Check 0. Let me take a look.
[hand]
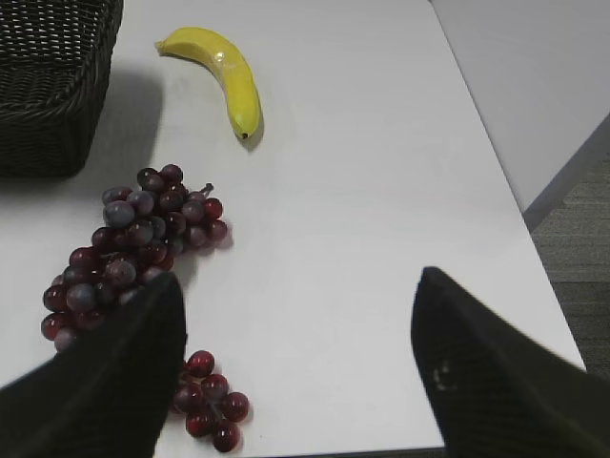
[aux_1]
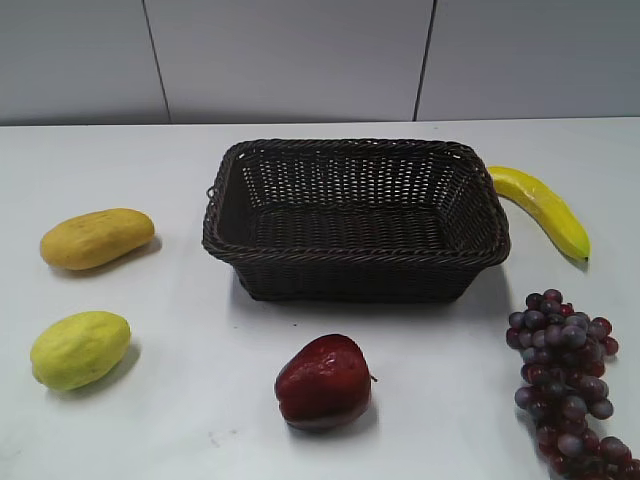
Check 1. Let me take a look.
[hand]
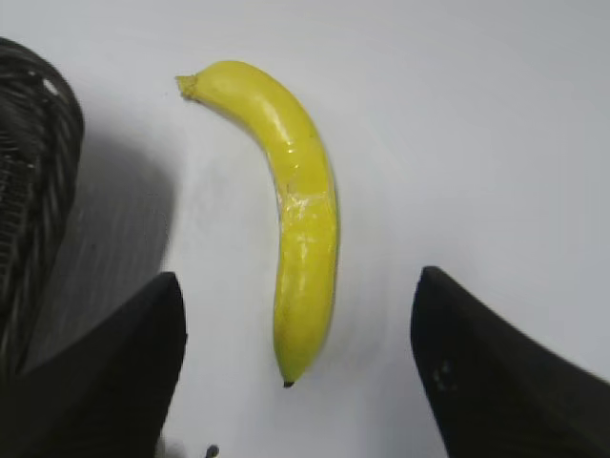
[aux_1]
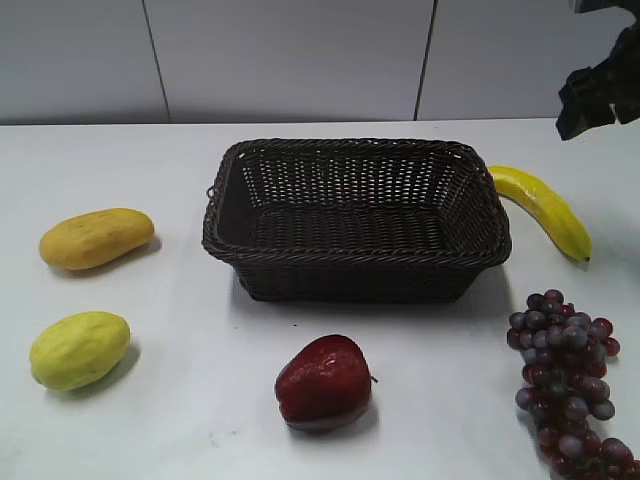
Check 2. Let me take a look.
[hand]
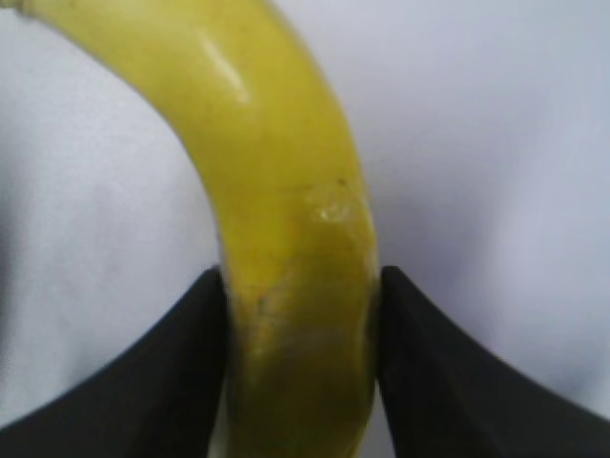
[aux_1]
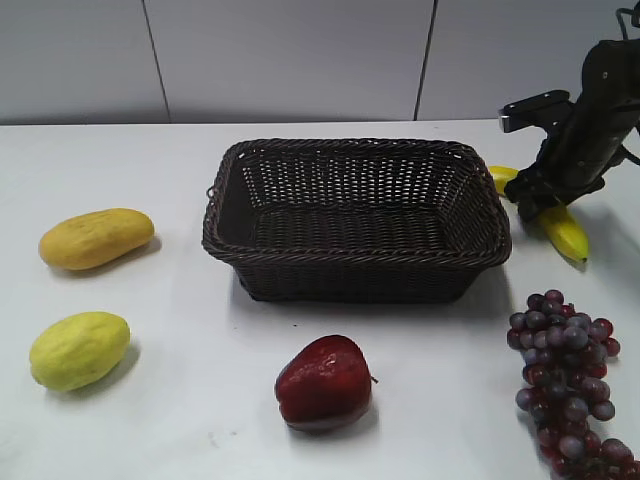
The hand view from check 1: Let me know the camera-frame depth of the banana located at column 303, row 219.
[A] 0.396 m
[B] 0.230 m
B

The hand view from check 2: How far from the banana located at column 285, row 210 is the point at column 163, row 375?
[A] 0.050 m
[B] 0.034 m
B

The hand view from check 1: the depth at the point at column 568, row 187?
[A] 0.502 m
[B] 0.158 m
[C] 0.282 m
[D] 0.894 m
C

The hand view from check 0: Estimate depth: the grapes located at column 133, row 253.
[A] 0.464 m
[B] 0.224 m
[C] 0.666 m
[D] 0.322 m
D

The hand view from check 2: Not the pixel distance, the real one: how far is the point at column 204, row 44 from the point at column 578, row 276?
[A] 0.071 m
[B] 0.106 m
B

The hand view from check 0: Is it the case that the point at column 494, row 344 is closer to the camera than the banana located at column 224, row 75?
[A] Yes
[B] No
A

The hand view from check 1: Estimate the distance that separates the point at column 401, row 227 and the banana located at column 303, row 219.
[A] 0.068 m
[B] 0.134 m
A

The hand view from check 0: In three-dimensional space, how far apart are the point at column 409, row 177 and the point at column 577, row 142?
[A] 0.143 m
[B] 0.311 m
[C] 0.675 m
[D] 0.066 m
A

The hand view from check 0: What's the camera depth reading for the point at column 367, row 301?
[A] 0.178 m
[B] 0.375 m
B

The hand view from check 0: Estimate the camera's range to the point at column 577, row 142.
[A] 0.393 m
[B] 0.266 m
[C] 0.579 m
A

